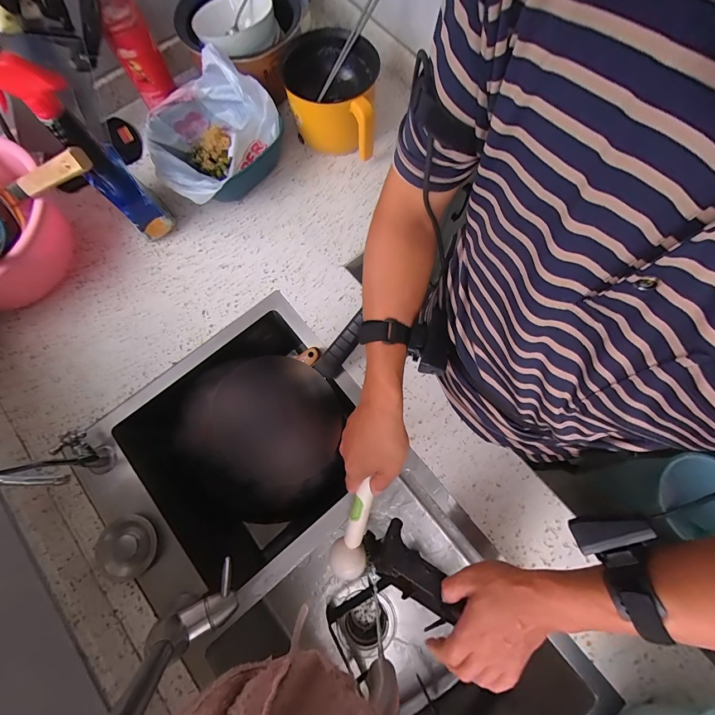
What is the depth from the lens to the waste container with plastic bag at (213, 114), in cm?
58.8
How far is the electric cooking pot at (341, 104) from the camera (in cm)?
62.1
